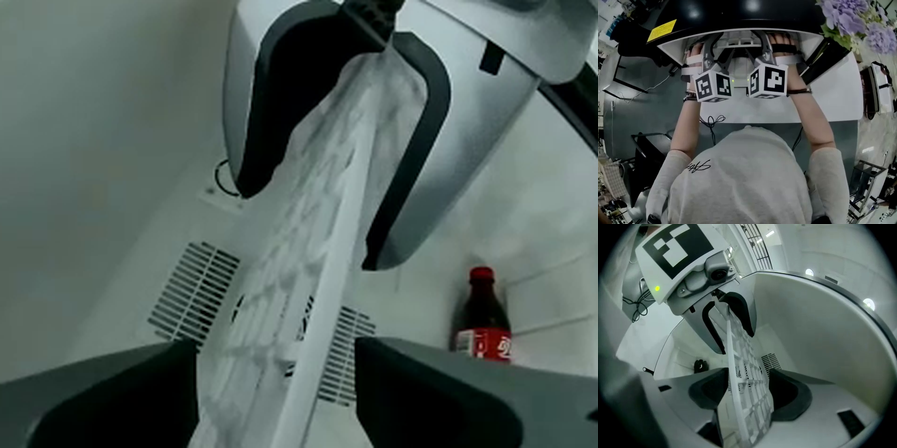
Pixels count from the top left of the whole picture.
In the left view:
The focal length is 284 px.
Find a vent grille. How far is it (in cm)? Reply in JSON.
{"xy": [191, 287], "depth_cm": 22.5}
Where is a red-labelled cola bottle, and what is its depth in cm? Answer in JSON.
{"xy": [485, 319], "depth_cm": 25.5}
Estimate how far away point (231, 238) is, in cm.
25.8
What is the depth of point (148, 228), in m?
0.230
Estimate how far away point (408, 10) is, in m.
0.073
